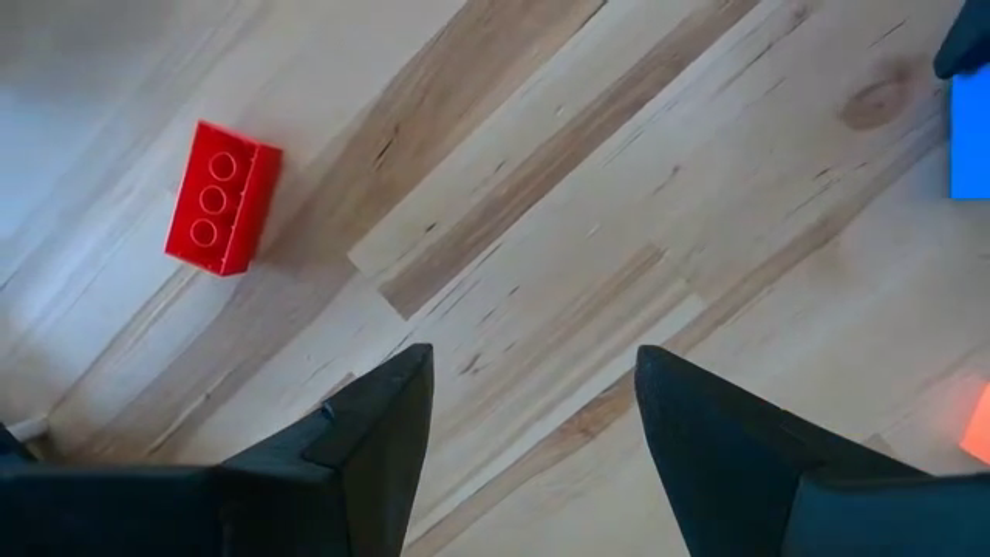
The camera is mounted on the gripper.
Prompt: Let me know the length of the red block at pixel 232,170. [mm]
Response: About 64 mm

Prompt: Depth reading at the red block at pixel 232,170 in mm?
Response: About 231 mm

